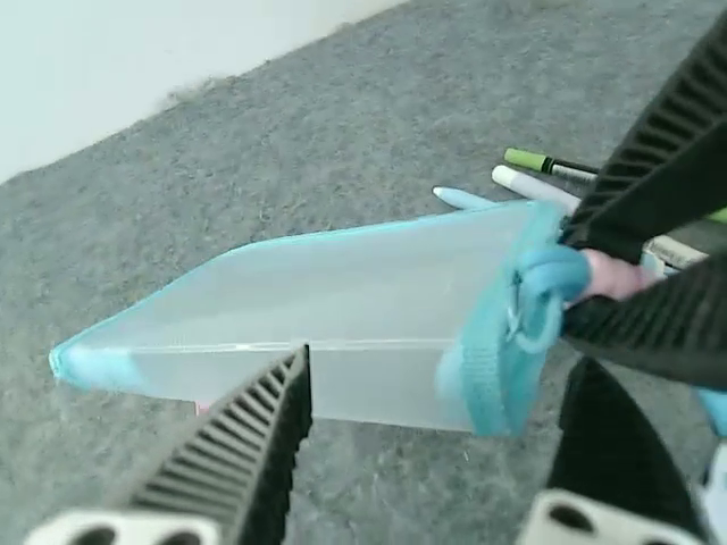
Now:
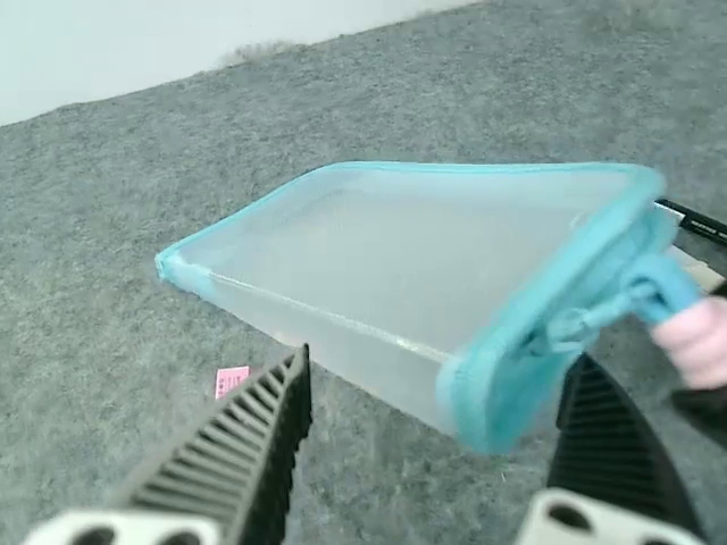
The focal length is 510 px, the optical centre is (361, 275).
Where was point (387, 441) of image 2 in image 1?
[363, 435]
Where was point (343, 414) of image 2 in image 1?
[319, 420]
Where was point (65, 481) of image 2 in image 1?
hidden
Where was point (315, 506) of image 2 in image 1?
[304, 508]
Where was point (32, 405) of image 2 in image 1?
[31, 464]
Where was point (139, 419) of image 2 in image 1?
[131, 459]
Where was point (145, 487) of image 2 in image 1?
on the gripper
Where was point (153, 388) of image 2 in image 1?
[141, 428]
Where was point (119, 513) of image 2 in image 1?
on the gripper
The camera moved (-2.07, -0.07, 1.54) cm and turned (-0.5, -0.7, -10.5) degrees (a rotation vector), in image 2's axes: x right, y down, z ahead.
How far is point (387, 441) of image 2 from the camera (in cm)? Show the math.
Same point in image 1: (363, 435)
Lens distortion: small
Without the rotation = (363, 435) rotated by (0.5, 0.7, 10.5) degrees = (340, 428)
Disparity in x = 340 - 387 = -47 px
Pixels from centre = 340 - 361 = -21 px
Depth = (focal length · move right - pixels from centre · move ahead) / disparity = (510 · (-2.07) - (-21) · 1.54) / (-47) = (-1055.7 - (-32.34)) / (-47) = -1023.36 / (-47) = 21.8 cm
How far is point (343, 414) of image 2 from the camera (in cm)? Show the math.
Same point in image 1: (319, 420)
Lens distortion: small
Without the rotation = (319, 420) rotated by (0.5, 0.7, 10.5) degrees = (300, 406)
Disparity in x = 300 - 343 = -43 px
Pixels from centre = 300 - 361 = -61 px
Depth = (focal length · move right - pixels from centre · move ahead) / disparity = (510 · (-2.07) - (-61) · 1.54) / (-43) = (-1055.7 - (-93.94)) / (-43) = -961.76 / (-43) = 22.4 cm
